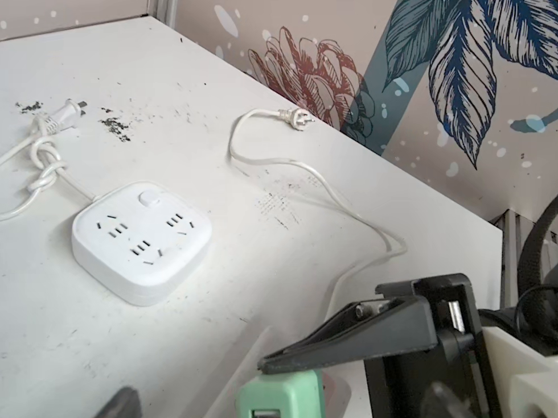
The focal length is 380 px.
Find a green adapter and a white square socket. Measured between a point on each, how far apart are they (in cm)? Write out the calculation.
Green adapter: pixel (279, 404), depth ≈ 14.9 cm
White square socket: pixel (143, 233), depth ≈ 32.9 cm
Offset in the image plane ≈ 12.4 cm
Depth offset = 32.9 − 14.9 = 18.0 cm
Total distance = √(offset in the image plane² + depth offset²) = √(12.4² + 18.0²) = 21.9 cm
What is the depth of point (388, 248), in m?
0.467
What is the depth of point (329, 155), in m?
0.576
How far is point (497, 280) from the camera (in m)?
0.489
